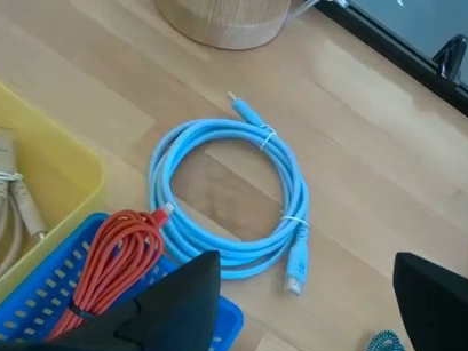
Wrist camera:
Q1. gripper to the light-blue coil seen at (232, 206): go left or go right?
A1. Left.

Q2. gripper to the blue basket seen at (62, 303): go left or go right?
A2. Left.

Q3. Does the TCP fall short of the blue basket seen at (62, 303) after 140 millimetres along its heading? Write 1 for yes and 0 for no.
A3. 0

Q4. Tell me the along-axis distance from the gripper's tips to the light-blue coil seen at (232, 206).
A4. Still 19.8 centimetres.

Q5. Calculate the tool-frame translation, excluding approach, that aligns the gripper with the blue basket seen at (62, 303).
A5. You'd move 13.6 centimetres left and 7.4 centimetres down.

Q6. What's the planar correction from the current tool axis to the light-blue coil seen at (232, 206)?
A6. It's 4.8 centimetres left and 5.6 centimetres down.

